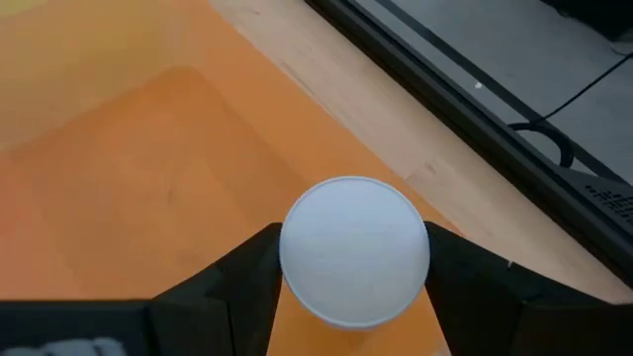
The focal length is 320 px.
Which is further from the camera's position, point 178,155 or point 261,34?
point 261,34

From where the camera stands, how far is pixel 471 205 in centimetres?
21.2

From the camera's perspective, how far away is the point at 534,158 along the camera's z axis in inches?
8.46

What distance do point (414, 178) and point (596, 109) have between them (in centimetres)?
173.8

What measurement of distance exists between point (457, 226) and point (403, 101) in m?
0.104

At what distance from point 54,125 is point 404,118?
0.804 feet

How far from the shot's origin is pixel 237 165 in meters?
0.213

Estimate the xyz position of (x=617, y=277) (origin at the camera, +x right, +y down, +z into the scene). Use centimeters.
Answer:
(18.5, 6.0, 19.6)

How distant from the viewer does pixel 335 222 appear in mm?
97

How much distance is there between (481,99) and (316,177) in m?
1.437

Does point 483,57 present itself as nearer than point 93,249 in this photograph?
No

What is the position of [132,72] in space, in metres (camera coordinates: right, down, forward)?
(-0.140, -0.081, 0.241)

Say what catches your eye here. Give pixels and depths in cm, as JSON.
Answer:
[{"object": "medicine bottle", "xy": [353, 250], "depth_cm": 9.4}]

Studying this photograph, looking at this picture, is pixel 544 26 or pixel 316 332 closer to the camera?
pixel 316 332

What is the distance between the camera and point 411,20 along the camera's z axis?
1611 mm

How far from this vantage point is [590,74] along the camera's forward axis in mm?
1537

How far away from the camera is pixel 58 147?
20.8 cm

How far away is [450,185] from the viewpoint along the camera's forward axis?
0.715 feet
